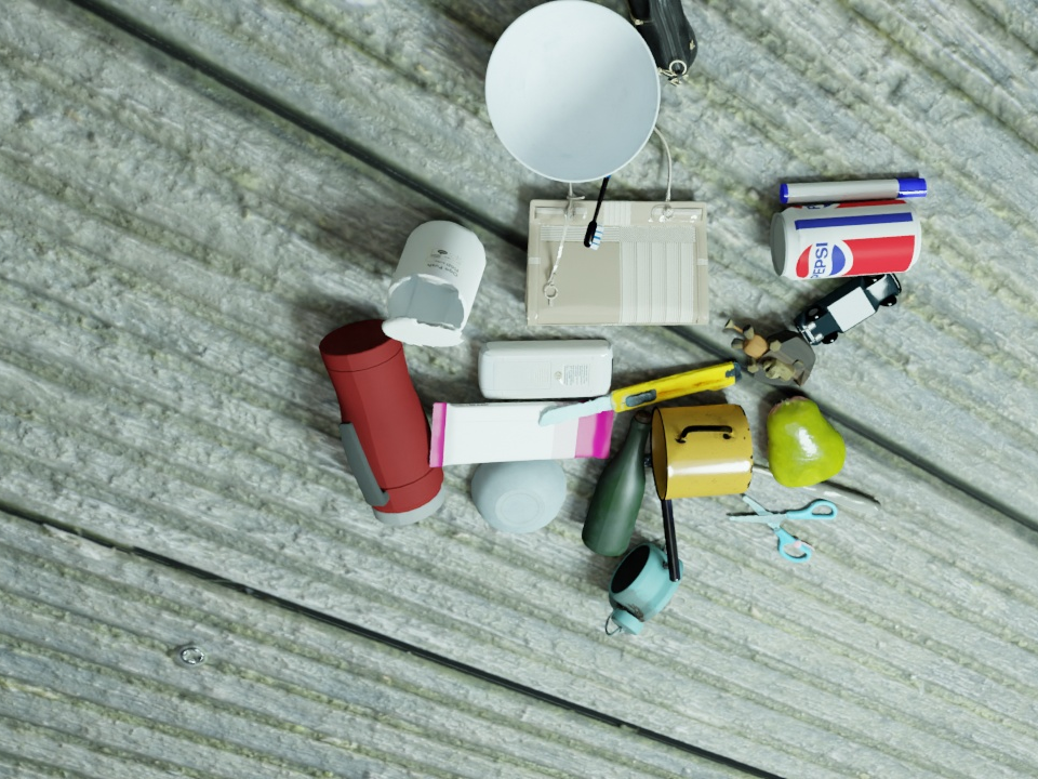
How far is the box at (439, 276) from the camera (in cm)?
90.1
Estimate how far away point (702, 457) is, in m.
0.994
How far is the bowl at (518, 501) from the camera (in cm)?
108.9
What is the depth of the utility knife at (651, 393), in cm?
104.2
